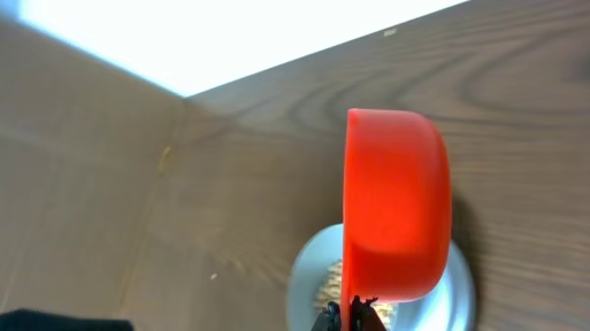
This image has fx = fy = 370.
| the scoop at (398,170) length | 53 millimeters |
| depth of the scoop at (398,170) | 96 millimeters |
